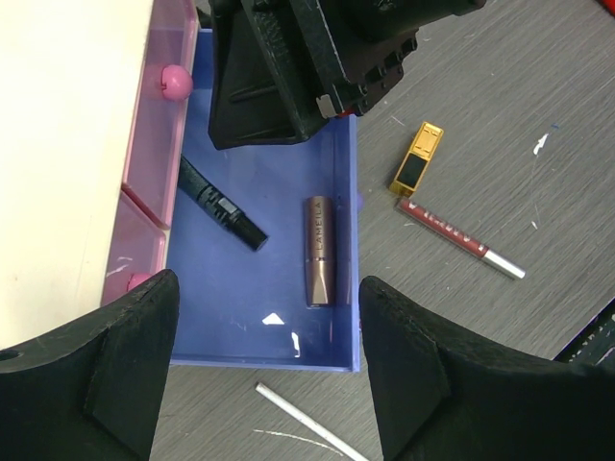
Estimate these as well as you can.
**distance camera the rose-gold tube near column 319, row 250
(in meters) A rough figure will do. Leave out the unit.**
0.30

**Tell me how far into the scene the black tube near column 221, row 204 sits, measured from the camera. (in meters) A rough figure will do. Leave out the unit.**
0.30

**How far is the surface at column 231, row 424 from where the picture was taken (meters)? A rough figure will do. Leave out the unit.**
0.36

